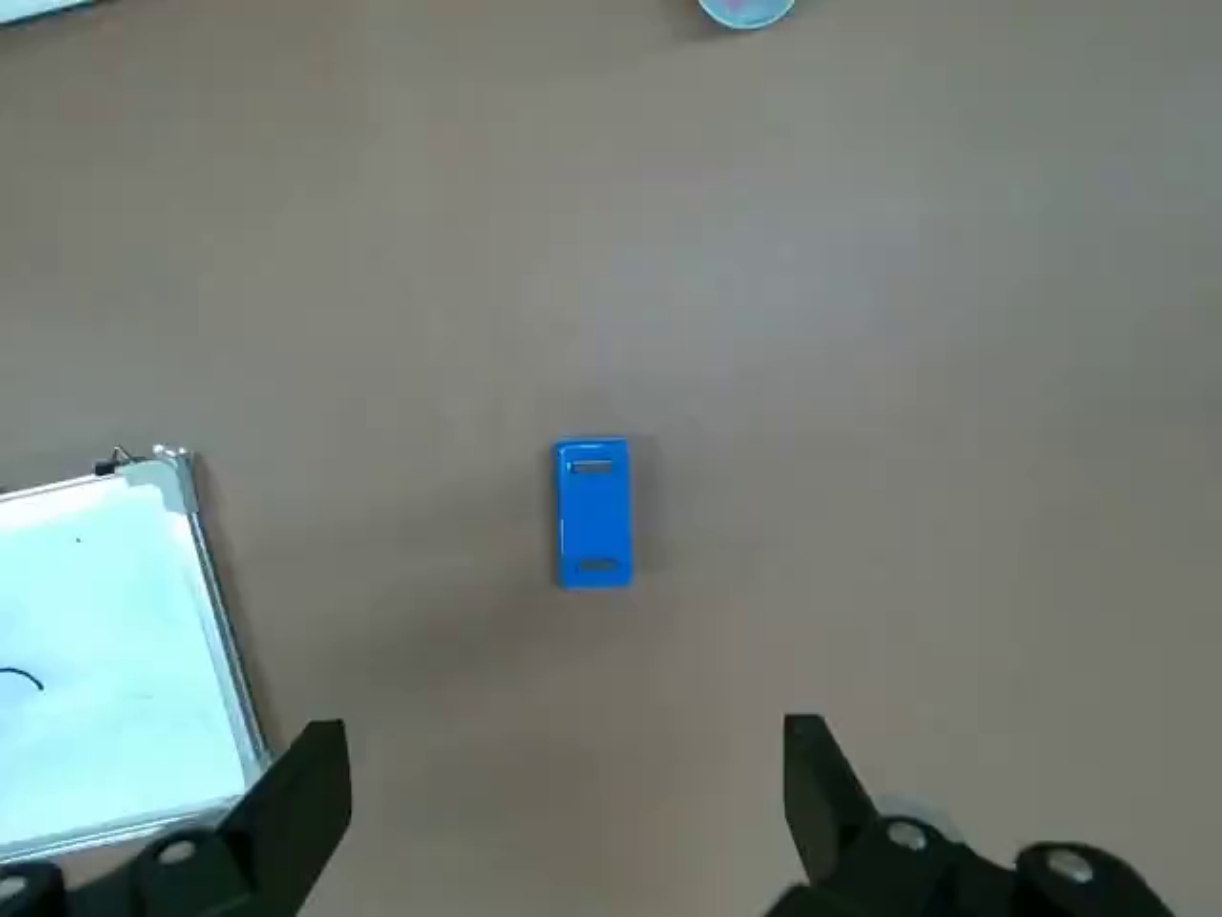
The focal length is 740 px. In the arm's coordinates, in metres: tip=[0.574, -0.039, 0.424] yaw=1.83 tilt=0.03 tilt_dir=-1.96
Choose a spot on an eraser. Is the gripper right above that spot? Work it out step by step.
Eraser: at (594, 511)
Where the gripper would land: (617, 486)
Gap right in the image: about -0.016 m
Gap up in the image: about -0.018 m
Image right, in the arm's axes = (cos(yaw), sin(yaw)) = (cos(1.83), sin(1.83)) = (-0.256, 0.967)
Image up, in the arm's axes = (-sin(yaw), cos(yaw)) = (-0.967, -0.256)
Move = gap right * image right + gap up * image up = -0.016 * (-0.256, 0.967) + (-0.018) * (-0.967, -0.256) = (0.022, -0.011) m
Target = tip + move = (0.574, -0.039) + (0.022, -0.011) = (0.596, -0.050) m
Distance to move = sqrt(0.022^2 + (-0.011)^2) = 0.025 m
Lined up (within 0.02 m)? 0.025 >= 0.02, so no
